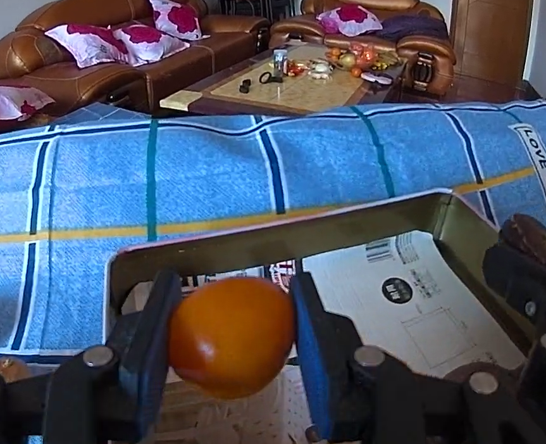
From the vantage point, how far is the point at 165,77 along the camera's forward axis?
6.616 feet

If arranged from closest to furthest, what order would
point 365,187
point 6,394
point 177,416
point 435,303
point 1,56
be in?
point 6,394 < point 177,416 < point 435,303 < point 365,187 < point 1,56

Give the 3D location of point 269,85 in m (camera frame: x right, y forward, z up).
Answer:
(-0.010, 1.524, 0.556)

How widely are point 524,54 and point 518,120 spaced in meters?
4.224

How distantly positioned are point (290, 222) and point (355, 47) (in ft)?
7.114

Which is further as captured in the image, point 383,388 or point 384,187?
point 384,187

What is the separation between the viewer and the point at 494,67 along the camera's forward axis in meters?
3.459

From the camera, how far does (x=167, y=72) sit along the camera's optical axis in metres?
2.025

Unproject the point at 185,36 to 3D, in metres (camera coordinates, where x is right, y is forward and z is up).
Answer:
(-0.631, 2.582, 1.369)

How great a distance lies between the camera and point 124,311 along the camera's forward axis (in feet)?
0.597

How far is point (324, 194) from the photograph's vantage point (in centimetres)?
24.7

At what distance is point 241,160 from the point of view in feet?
0.805

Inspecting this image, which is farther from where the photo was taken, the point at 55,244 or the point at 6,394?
the point at 55,244

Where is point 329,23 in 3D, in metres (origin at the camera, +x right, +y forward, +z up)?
(0.521, 2.979, 1.671)

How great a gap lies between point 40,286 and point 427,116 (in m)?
0.303

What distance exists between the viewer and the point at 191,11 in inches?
109.80

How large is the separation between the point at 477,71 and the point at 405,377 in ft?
14.511

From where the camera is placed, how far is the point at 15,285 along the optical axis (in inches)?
7.73

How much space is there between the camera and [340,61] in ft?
5.682

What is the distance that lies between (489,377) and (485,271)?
80 millimetres

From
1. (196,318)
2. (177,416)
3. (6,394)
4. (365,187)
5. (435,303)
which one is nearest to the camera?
(6,394)

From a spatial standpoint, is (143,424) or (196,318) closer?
(143,424)

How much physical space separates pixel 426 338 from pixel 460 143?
0.159 meters
